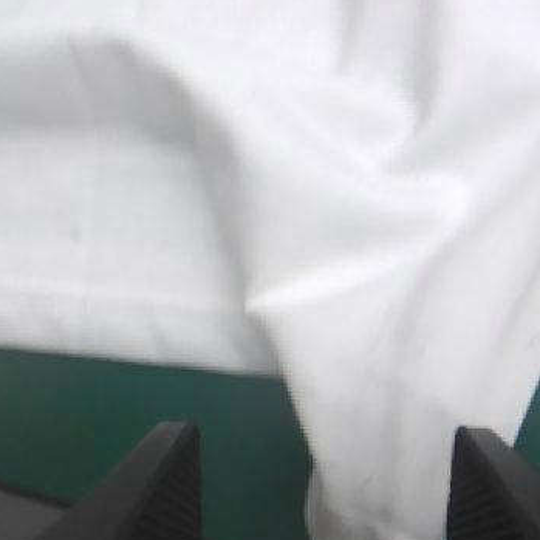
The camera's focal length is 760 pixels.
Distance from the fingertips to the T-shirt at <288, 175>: 4.2 inches.
